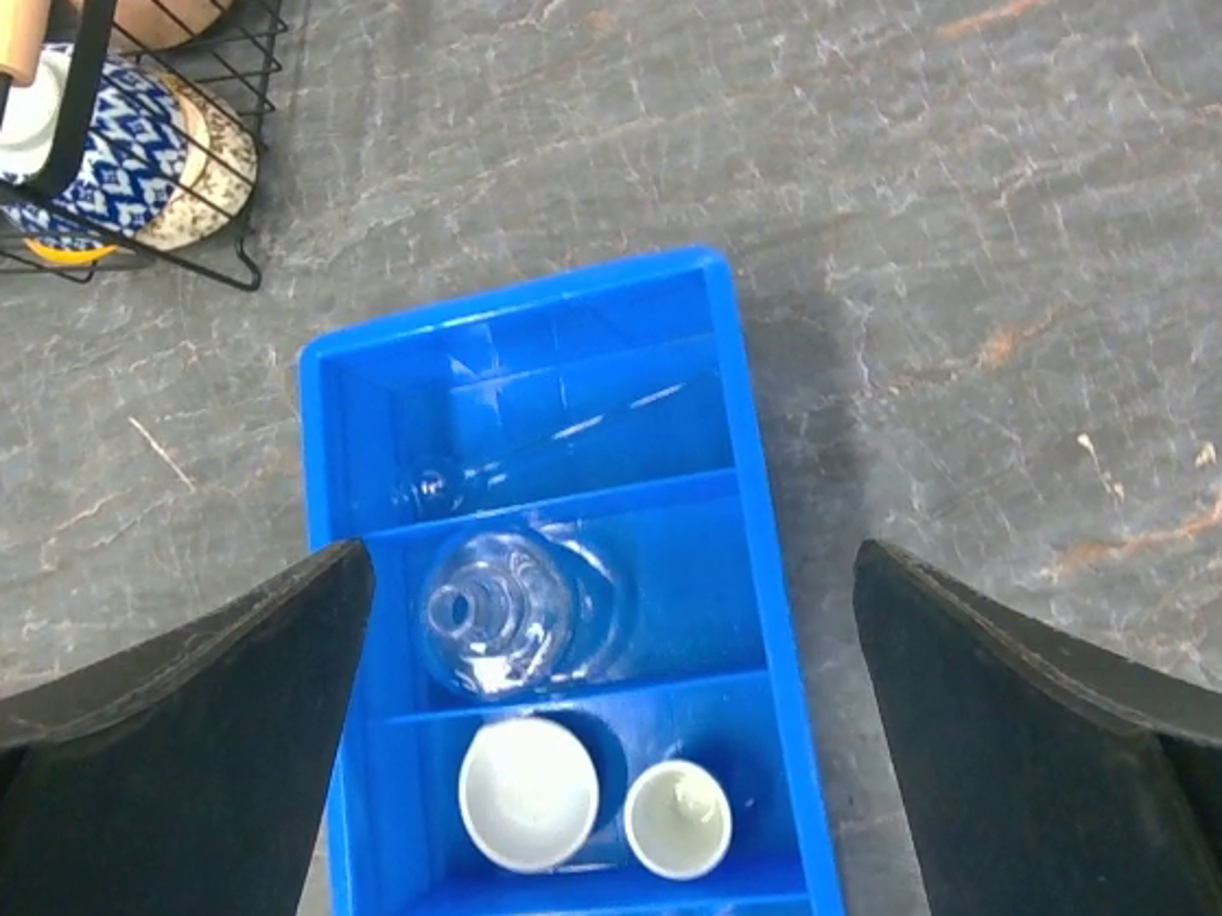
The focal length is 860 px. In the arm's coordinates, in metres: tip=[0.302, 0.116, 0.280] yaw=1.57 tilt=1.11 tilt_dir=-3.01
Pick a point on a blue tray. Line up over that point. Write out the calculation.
Blue tray: pixel (628, 350)
Going straight down, the gripper lands at: (763, 607)
Gap right in the image ≈ -0.060 m
Gap up in the image ≈ 0.128 m
Image right, in the arm's axes = (cos(yaw), sin(yaw)) = (cos(1.57), sin(1.57)) = (0.001, 1.000)
Image up, in the arm's axes = (-sin(yaw), cos(yaw)) = (-1.000, 0.001)
Move = gap right × image right + gap up × image up = -0.060 × (0.001, 1.000) + 0.128 × (-1.000, 0.001) = (-0.128, -0.060) m
New position = tip + move = (0.302, 0.116) + (-0.128, -0.060) = (0.174, 0.056) m
Length of the move = √((-0.128)² + (-0.060)²) = 0.141 m
Already lined up (within 0.02 m)? 0.141 ≥ 0.02, so no
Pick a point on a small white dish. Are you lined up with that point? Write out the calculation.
Small white dish: pixel (530, 790)
Going straight down, the gripper lands at: (763, 607)
Gap right in the image ≈ -0.106 m
Gap up in the image ≈ -0.080 m
Image right, in the arm's axes = (cos(yaw), sin(yaw)) = (cos(1.57), sin(1.57)) = (0.001, 1.000)
Image up, in the arm's axes = (-sin(yaw), cos(yaw)) = (-1.000, 0.001)
Move = gap right × image right + gap up × image up = -0.106 × (0.001, 1.000) + (-0.080) × (-1.000, 0.001) = (0.080, -0.106) m
New position = tip + move = (0.302, 0.116) + (0.080, -0.106) = (0.382, 0.010) m
Length of the move = √(0.080² + (-0.106)²) = 0.133 m
Lined up (within 0.02 m)? 0.133 ≥ 0.02, so no
